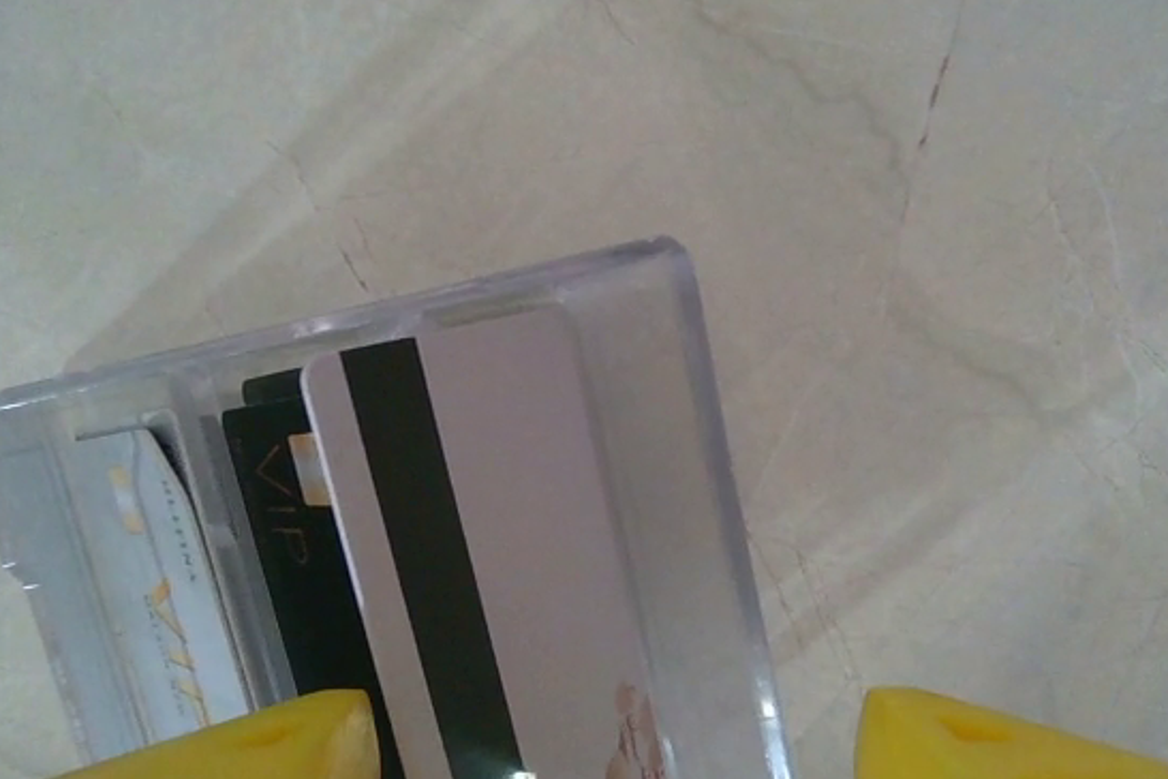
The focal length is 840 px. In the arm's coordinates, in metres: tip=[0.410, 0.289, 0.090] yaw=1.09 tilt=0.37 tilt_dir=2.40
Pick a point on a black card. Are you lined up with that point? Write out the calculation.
Black card: at (294, 544)
Spot straight below the gripper: (578, 560)
Offset right in the picture: about -0.041 m
Offset up in the picture: about 0.016 m
Picture right, in the arm's axes = (cos(yaw), sin(yaw)) = (cos(1.09), sin(1.09)) = (0.462, 0.887)
Picture up, in the arm's axes = (-sin(yaw), cos(yaw)) = (-0.887, 0.462)
Move = offset right * picture right + offset up * picture up = -0.041 * (0.462, 0.887) + 0.016 * (-0.887, 0.462) = (-0.033, -0.029) m
Target = tip + move = (0.410, 0.289) + (-0.033, -0.029) = (0.377, 0.260) m
Distance to move = sqrt((-0.033)^2 + (-0.029)^2) = 0.044 m
Lined up (within 0.02 m)? 0.044 >= 0.02, so no
